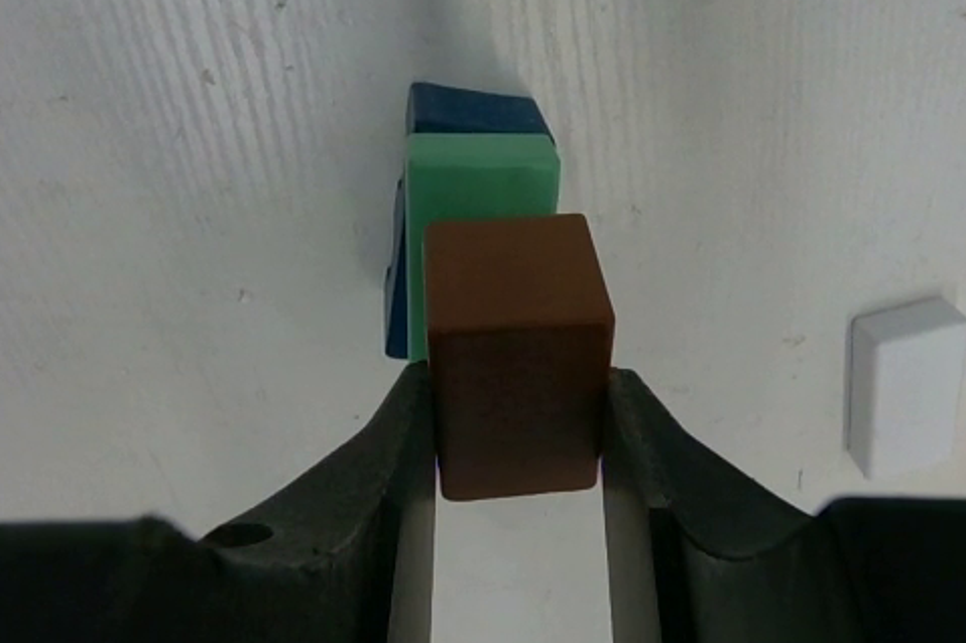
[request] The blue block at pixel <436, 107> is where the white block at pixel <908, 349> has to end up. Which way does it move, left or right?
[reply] Left.
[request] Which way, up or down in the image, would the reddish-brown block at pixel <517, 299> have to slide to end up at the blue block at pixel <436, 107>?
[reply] Up.
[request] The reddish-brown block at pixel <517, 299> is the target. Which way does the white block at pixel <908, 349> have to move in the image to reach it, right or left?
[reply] Left.
